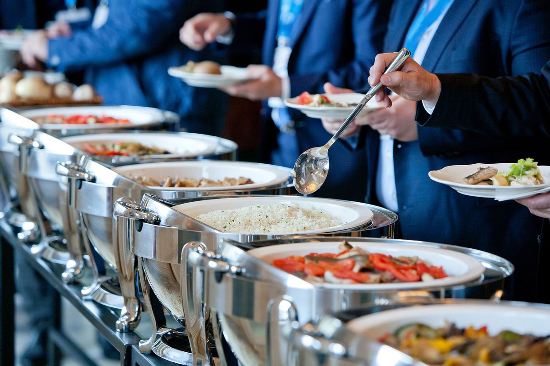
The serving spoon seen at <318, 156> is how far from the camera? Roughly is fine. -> 1.8 m.
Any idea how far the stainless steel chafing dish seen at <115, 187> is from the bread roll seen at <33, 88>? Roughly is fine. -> 1.4 m.
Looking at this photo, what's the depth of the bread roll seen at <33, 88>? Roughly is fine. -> 3.0 m.
